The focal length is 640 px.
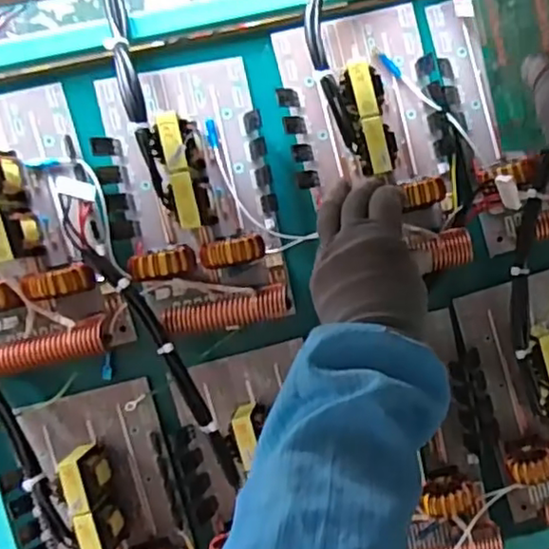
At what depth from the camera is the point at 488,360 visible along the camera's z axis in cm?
56.3

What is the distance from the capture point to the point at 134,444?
0.598 metres

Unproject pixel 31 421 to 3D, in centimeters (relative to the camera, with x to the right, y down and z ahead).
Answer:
(-19.7, 12.4, 59.1)

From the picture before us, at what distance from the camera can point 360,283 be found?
44.9 centimetres

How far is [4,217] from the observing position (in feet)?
1.790

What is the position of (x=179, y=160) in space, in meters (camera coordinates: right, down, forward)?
(-0.069, -0.089, 0.527)

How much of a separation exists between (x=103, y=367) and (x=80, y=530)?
13.2 cm

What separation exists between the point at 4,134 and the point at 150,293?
0.583ft

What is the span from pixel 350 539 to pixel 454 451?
0.311 m

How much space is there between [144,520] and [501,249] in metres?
0.401

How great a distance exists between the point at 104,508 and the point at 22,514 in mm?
80

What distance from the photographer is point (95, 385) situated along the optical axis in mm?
591

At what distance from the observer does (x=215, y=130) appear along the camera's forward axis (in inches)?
22.58

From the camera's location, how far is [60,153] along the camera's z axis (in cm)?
58.6

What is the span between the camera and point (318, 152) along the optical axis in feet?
1.862

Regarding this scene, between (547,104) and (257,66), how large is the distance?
277 mm

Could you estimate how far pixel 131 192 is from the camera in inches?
22.93

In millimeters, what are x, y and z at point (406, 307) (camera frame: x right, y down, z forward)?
(94, 23, 440)
